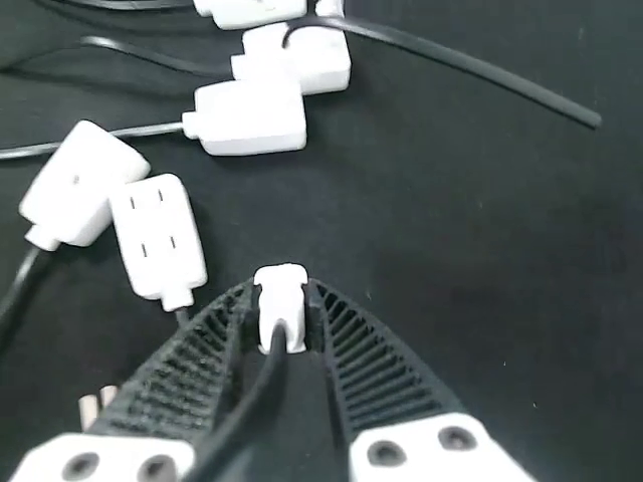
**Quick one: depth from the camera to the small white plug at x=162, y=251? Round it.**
19 cm

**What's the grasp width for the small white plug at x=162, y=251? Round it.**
3 cm

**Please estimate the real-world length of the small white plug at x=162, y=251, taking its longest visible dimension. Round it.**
6 cm

